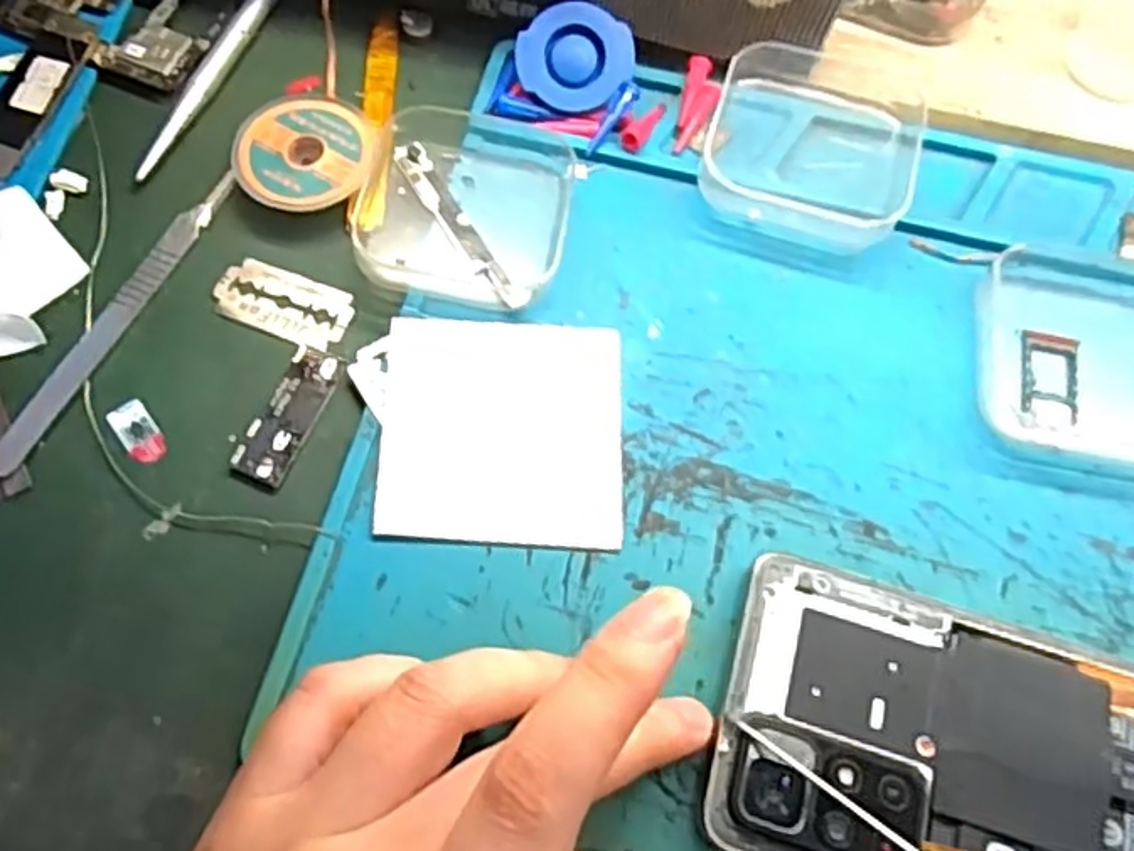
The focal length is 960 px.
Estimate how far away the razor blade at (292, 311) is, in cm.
29.3
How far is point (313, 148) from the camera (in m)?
0.303
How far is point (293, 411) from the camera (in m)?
0.272
